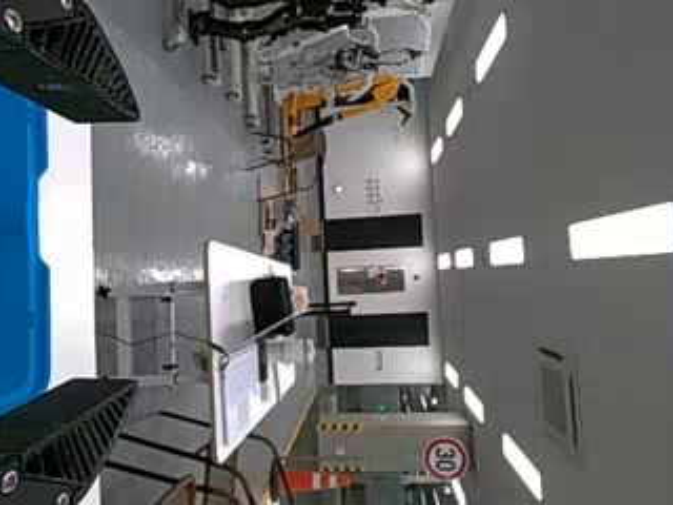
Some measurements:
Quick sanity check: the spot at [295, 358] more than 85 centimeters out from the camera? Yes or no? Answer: Yes.
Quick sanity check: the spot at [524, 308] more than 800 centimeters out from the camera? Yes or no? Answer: No.
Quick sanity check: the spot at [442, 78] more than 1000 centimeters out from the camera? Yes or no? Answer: No.
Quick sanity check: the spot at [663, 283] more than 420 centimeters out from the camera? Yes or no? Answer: No.
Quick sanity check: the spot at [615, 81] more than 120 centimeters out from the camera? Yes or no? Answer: Yes.
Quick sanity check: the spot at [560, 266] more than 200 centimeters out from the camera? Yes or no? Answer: Yes.
